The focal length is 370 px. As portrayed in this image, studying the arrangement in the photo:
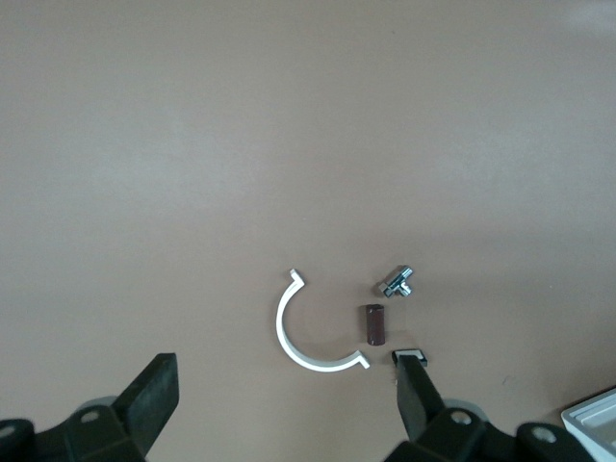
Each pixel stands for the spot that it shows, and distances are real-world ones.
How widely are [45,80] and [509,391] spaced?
90.4cm

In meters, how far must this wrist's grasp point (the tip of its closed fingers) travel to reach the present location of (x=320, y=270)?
0.442

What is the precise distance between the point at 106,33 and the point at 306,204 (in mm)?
397

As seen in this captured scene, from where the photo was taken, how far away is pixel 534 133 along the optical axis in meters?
0.594

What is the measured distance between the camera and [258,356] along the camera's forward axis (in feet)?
2.024

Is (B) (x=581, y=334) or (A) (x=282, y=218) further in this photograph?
(B) (x=581, y=334)

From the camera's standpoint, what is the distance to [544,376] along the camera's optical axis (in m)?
0.639

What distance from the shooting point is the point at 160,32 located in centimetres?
55.9

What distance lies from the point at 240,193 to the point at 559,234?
529 mm

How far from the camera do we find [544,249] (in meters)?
0.615

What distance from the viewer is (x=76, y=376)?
2.001 ft

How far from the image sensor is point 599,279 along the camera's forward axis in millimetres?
625

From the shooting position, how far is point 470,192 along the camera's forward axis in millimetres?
601

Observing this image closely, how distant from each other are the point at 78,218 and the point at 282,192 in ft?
1.064

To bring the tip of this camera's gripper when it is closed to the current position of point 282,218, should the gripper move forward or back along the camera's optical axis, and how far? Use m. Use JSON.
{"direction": "forward", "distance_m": 0.430}

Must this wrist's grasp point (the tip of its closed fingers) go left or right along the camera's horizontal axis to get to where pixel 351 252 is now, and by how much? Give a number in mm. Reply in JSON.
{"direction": "right", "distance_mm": 76}

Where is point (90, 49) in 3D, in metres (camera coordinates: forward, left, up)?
(0.558, 0.332, 0.280)

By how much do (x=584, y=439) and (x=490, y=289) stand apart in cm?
26.4

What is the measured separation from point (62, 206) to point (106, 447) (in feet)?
1.979

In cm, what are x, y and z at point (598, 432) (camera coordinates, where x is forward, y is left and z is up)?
(59.2, -45.8, -31.5)

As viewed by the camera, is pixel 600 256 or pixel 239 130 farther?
pixel 600 256

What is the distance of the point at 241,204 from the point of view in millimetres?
590

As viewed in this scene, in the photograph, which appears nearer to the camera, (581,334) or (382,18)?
(382,18)

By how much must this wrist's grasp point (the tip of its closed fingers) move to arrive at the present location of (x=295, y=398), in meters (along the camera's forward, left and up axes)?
(0.463, 0.015, -0.214)

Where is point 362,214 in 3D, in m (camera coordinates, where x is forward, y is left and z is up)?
(0.598, -0.082, 0.034)
